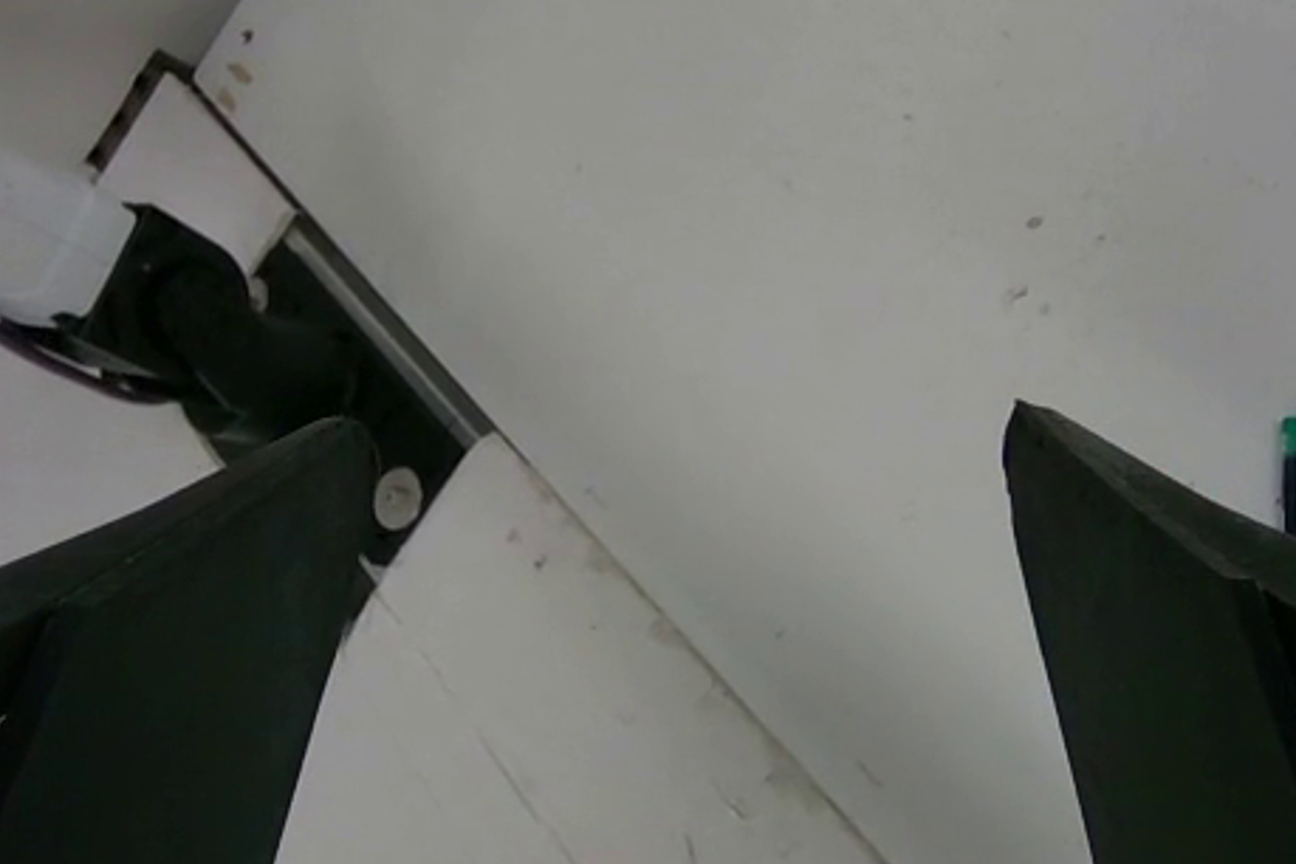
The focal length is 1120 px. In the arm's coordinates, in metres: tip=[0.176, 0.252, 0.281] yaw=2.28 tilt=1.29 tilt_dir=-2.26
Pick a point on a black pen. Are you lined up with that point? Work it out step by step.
Black pen: pixel (1294, 470)
Going straight down, the gripper lands at: (1119, 598)
Offset right in the image: about 0.058 m
Offset up in the image: about 0.033 m
Image right, in the arm's axes = (cos(yaw), sin(yaw)) = (cos(2.28), sin(2.28)) = (-0.651, 0.759)
Image up, in the arm's axes = (-sin(yaw), cos(yaw)) = (-0.759, -0.651)
Move = offset right * image right + offset up * image up = 0.058 * (-0.651, 0.759) + 0.033 * (-0.759, -0.651) = (-0.063, 0.023) m
New position = tip + move = (0.176, 0.252) + (-0.063, 0.023) = (0.113, 0.275) m
Length of the move = sqrt((-0.063)^2 + 0.023^2) = 0.067 m
Lined up (within 0.02 m)? 0.067 >= 0.02, so no
